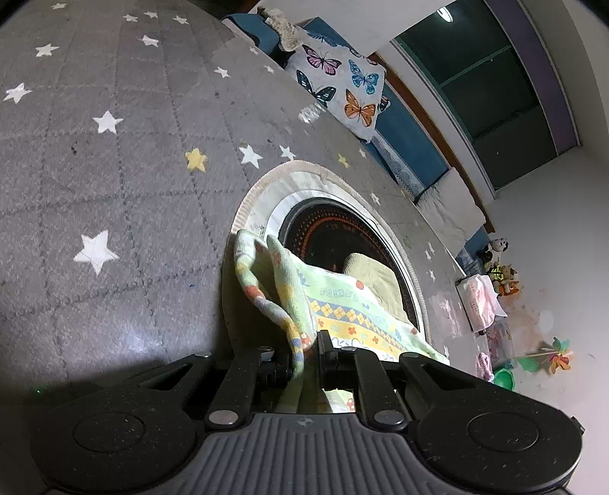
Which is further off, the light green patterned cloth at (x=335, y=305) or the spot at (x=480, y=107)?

spot at (x=480, y=107)

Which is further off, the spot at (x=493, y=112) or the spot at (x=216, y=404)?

spot at (x=493, y=112)

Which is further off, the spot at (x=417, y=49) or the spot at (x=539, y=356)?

spot at (x=417, y=49)

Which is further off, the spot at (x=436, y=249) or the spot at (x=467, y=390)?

spot at (x=436, y=249)

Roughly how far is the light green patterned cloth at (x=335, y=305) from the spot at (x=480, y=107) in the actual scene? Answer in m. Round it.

2.95

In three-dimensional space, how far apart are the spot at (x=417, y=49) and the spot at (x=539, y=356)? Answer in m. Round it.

2.68

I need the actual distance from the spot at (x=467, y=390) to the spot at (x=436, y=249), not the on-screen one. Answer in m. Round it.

0.57

